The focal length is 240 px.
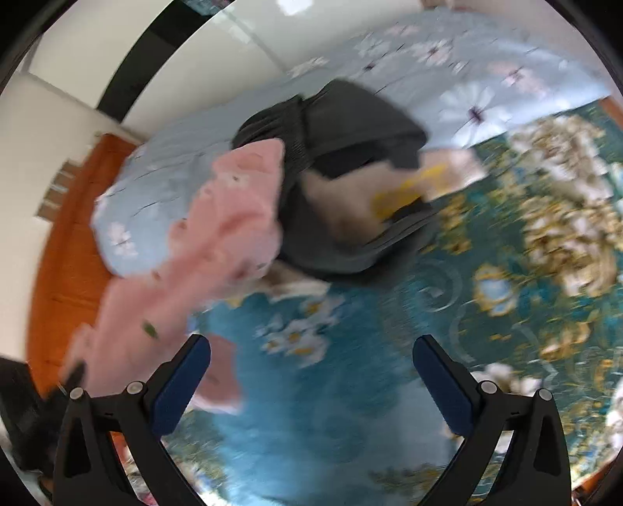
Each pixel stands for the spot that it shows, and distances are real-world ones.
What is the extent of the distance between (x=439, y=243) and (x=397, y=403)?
0.281 meters

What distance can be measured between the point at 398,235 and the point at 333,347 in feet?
0.746

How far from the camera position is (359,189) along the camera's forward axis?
0.390 metres

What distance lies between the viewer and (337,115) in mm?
348

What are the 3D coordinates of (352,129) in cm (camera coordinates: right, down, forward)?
(6.8, -21.9, 34.5)

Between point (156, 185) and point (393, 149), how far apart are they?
722 mm

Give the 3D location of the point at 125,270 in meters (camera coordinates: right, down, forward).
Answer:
(-0.772, 0.029, 0.786)

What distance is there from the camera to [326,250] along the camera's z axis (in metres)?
0.347

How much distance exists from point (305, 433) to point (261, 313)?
10.56 inches

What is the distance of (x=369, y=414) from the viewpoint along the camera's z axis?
34.3cm

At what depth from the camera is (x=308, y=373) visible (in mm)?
416

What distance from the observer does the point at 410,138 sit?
12.96 inches

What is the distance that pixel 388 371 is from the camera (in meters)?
0.356

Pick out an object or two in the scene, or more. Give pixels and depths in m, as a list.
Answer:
- teal floral bedspread (389, 370): 0.355 m
- dark grey garment (351, 129): 0.345 m

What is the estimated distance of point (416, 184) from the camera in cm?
40.3
